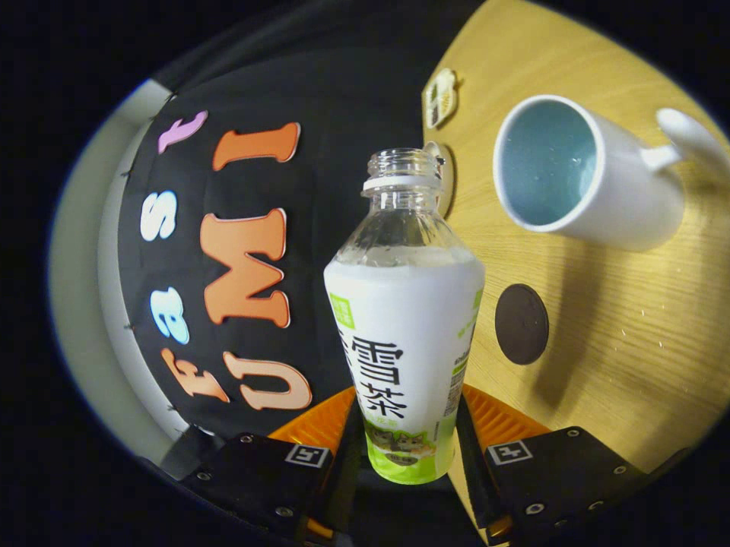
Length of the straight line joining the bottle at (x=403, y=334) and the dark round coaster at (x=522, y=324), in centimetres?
25.3cm

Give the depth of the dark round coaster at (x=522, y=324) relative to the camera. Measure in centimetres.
25.2cm

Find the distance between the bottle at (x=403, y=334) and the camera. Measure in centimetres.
7.7cm

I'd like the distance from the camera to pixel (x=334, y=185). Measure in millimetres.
608mm

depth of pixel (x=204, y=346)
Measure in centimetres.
69.5cm

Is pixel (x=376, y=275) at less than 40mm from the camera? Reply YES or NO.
NO

